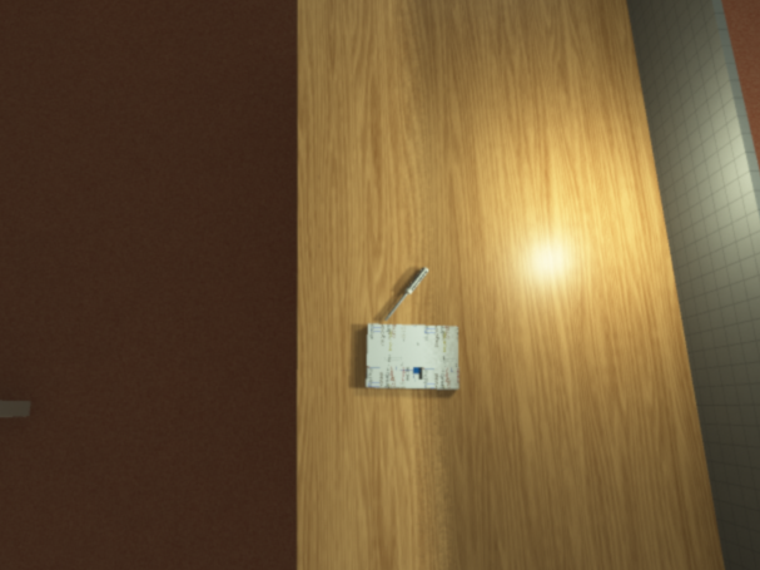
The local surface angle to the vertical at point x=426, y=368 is 90°.
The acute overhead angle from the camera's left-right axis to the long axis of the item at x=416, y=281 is 52°.
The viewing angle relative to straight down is 14°.
